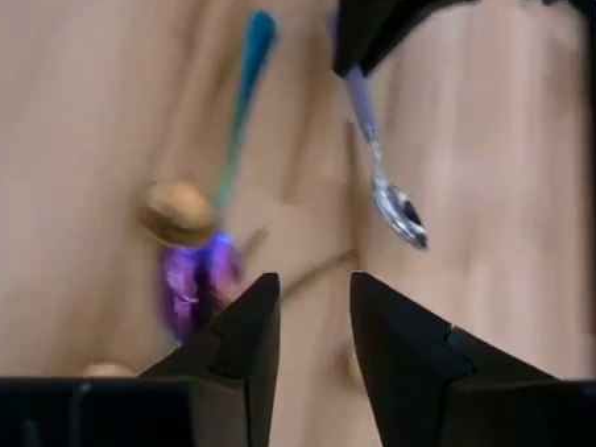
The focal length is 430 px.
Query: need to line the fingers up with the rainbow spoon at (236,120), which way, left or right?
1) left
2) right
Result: 1) left
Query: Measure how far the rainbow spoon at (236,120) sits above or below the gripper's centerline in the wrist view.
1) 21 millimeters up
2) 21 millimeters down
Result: 1) 21 millimeters up
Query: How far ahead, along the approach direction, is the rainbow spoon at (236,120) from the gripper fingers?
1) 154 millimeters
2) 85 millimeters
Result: 1) 154 millimeters
